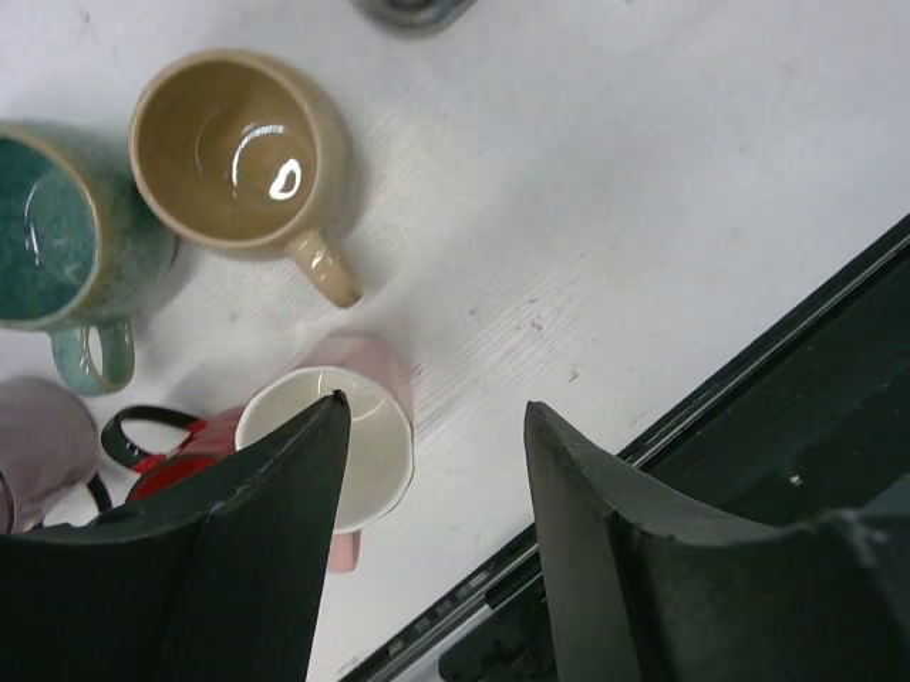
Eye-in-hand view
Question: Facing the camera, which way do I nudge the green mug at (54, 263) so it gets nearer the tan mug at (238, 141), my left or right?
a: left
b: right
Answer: a

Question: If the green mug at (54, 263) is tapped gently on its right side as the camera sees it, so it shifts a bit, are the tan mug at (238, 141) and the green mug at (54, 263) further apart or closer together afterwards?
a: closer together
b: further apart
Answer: b

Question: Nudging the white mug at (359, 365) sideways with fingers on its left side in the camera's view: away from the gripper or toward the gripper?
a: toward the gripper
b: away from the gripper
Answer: a

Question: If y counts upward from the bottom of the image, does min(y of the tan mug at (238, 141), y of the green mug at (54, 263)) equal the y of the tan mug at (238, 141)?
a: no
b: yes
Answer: a

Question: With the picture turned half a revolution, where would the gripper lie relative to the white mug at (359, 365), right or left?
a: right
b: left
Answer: b

